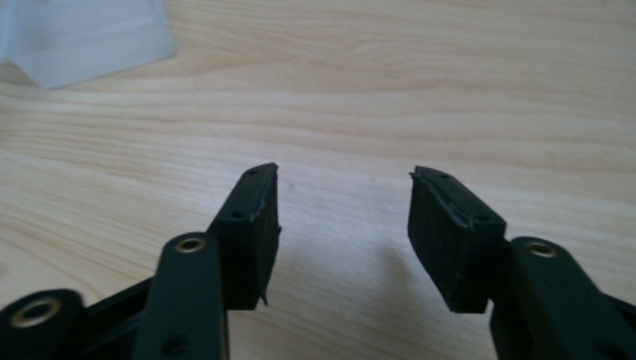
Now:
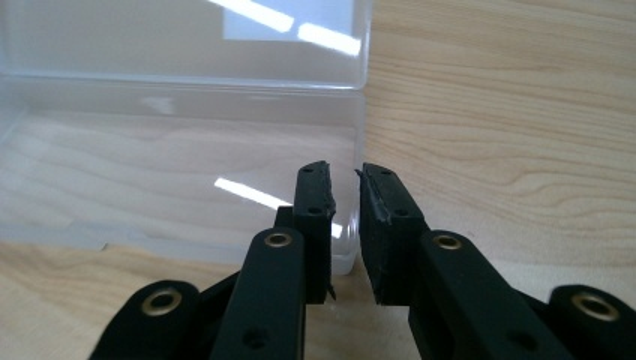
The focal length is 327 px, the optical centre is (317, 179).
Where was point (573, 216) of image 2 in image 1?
[393, 63]
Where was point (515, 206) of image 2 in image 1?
[353, 60]
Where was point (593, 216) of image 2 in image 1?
[407, 62]
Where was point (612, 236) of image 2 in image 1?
[417, 72]
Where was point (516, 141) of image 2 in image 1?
[362, 24]
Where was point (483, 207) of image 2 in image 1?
[330, 63]
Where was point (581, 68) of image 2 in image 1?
out of view
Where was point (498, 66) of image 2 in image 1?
out of view
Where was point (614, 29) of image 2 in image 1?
out of view
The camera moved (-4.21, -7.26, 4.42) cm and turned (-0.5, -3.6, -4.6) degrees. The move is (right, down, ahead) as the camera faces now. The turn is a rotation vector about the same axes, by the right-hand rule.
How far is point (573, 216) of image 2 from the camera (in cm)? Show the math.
Same point in image 1: (393, 63)
Lens distortion: small
Corrected for the turn = (393, 63) rotated by (0.5, 3.6, 4.6) degrees = (425, 65)
Disparity in y = 65 - 216 = -151 px
Pixels from centre = 65 - 179 = -114 px
Depth = (focal length * move down - pixels from centre * move ahead) / disparity = (327 * (-7.26) - (-114) * 4.42) / (-151) = (-2374.02 - (-503.88)) / (-151) = -1870.14 / (-151) = 12.4 cm
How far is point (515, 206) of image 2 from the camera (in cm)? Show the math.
Same point in image 1: (353, 60)
Lens distortion: small
Corrected for the turn = (353, 60) rotated by (0.5, 3.6, 4.6) degrees = (384, 60)
Disparity in y = 60 - 206 = -146 px
Pixels from centre = 60 - 179 = -119 px
Depth = (focal length * move down - pixels from centre * move ahead) / disparity = (327 * (-7.26) - (-119) * 4.42) / (-146) = (-2374.02 - (-525.98)) / (-146) = -1848.04 / (-146) = 12.7 cm
